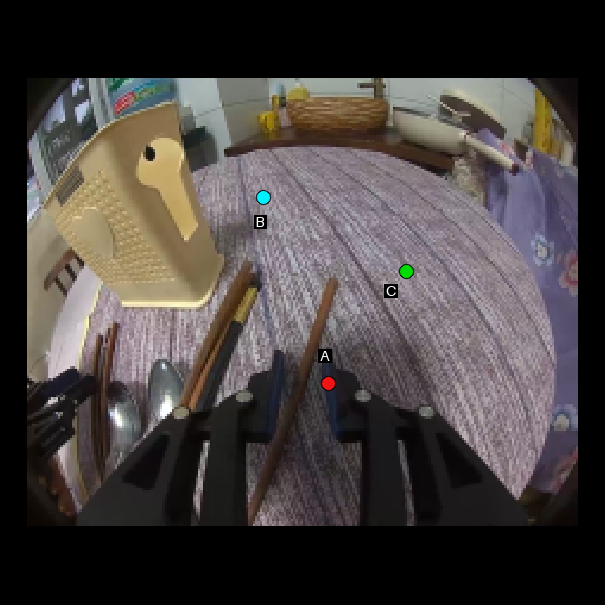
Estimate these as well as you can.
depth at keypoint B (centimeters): 26.4
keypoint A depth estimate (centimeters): 8.9
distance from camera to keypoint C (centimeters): 16.4
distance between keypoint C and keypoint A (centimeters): 12.4
